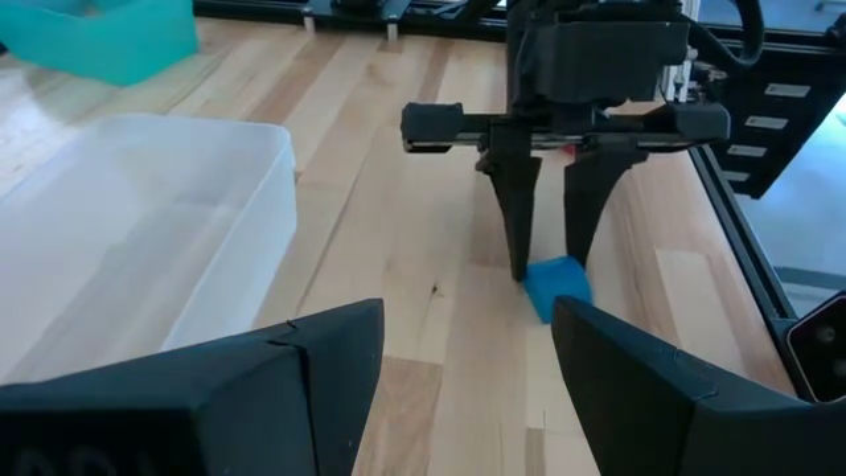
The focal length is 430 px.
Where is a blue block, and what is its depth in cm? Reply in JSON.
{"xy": [557, 277], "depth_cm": 25.4}
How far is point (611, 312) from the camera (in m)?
0.26
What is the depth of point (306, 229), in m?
0.30
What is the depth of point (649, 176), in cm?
35.4
